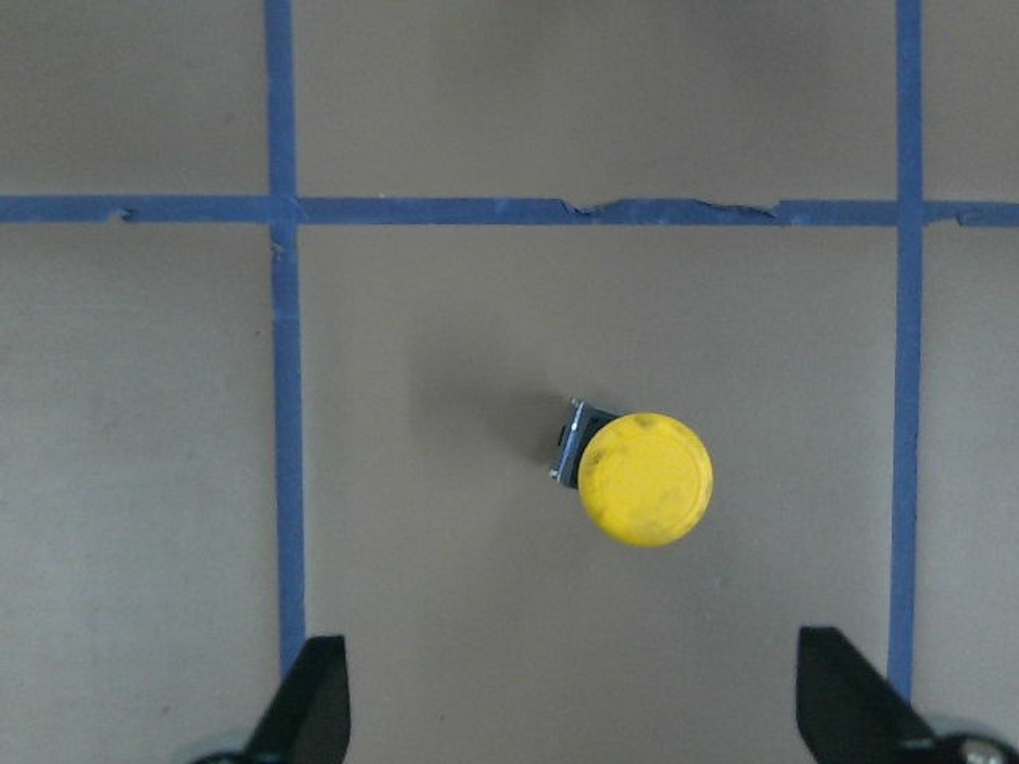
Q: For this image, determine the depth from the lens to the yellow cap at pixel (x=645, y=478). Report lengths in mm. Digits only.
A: 209
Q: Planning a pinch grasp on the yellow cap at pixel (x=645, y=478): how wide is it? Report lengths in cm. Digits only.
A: 3.8
